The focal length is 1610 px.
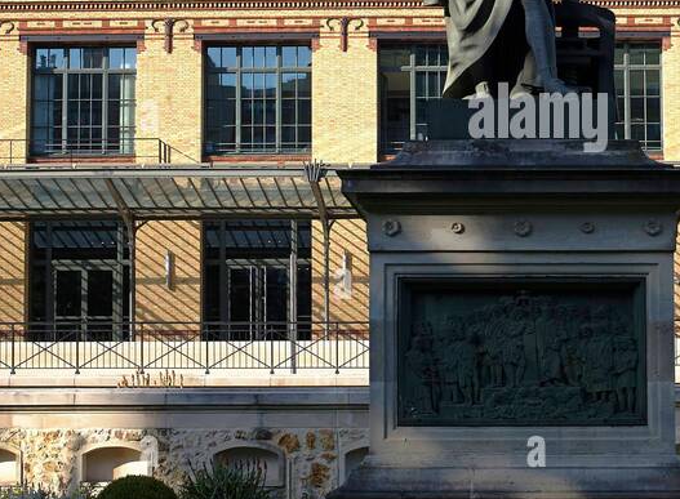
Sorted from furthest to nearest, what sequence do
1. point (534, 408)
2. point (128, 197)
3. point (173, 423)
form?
point (128, 197), point (173, 423), point (534, 408)

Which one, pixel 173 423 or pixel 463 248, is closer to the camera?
pixel 463 248

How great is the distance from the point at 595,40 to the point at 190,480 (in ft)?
48.3

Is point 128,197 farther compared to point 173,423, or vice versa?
point 128,197

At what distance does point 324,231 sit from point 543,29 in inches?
1111

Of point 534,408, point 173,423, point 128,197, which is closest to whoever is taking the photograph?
point 534,408

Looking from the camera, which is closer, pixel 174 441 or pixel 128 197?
pixel 174 441

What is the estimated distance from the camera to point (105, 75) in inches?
1741

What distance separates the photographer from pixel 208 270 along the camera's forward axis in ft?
141

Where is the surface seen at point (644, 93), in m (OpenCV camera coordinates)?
(8.15, -4.19, 42.59)

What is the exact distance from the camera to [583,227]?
10327mm

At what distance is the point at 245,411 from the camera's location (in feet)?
86.8

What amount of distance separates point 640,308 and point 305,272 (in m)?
32.6

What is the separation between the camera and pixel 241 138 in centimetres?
4368

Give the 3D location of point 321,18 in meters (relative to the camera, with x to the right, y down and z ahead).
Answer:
(-0.49, -6.21, 43.44)

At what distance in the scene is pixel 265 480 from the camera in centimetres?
2653

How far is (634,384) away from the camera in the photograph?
1024 cm

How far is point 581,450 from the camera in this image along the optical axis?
1019 cm

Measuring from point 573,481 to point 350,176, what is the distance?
2398mm

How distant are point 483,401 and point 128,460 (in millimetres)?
17675

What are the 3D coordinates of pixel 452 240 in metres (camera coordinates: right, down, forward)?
(0.73, -0.06, 10.47)

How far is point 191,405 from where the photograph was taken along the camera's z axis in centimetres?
2651

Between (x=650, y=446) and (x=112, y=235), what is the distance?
112ft
